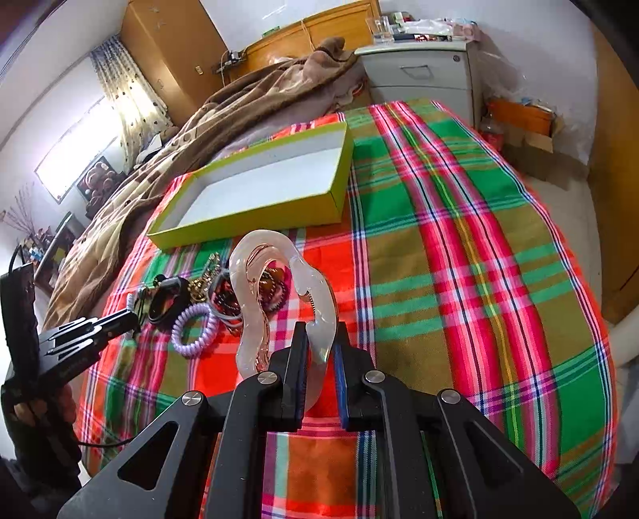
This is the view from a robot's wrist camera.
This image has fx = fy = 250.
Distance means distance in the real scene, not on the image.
Distance between pixel (510, 374) and pixel (436, 115) please
Answer:
0.331 m
what depth is pixel (326, 165) at
Answer:
0.270 m
What's the camera depth reading for pixel (219, 295)?
Answer:
0.192 m
From this vantage point, how far off is pixel (436, 115)?
Answer:
0.269 m
I want to know how far pixel (346, 137) is from pixel (219, 295).
Answer:
0.206 m
Of pixel (510, 374) and pixel (346, 137), is the latter farther from the camera? True or false?
Answer:
True
